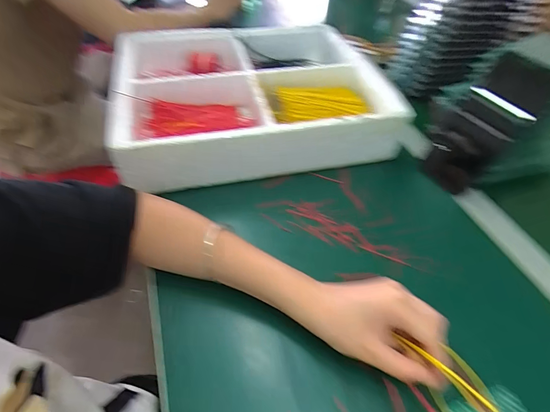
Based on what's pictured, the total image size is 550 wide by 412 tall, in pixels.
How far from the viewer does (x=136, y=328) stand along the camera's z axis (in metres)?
1.090

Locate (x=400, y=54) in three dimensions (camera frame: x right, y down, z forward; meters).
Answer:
(0.254, -0.305, 0.644)

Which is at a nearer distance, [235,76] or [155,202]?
[155,202]

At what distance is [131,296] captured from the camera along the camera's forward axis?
3.596 ft

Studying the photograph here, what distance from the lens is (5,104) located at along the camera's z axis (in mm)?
733

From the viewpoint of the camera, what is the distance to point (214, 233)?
1.014 feet

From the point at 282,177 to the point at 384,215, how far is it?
14.4cm

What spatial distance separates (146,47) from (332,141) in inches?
14.95

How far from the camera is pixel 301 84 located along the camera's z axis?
0.530 m

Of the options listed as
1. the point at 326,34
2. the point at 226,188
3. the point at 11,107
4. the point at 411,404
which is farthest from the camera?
the point at 11,107

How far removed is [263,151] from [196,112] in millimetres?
145

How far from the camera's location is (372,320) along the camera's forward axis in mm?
257

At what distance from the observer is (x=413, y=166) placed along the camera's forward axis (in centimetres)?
47.1

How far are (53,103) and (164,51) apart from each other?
402mm

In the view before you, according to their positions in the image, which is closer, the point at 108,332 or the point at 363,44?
the point at 363,44

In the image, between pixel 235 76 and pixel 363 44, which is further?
pixel 363 44

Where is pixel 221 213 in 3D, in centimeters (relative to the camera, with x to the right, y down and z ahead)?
(-6.5, 0.9, 39.5)

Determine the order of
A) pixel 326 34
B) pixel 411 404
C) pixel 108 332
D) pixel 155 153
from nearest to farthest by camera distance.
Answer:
pixel 411 404 → pixel 155 153 → pixel 326 34 → pixel 108 332

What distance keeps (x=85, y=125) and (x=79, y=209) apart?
679 millimetres

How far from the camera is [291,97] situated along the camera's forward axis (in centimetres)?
47.9

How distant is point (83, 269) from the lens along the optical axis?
0.965ft

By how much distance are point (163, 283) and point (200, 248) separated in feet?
0.227

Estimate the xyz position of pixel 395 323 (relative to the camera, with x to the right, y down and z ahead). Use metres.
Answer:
(0.095, 0.093, 0.254)
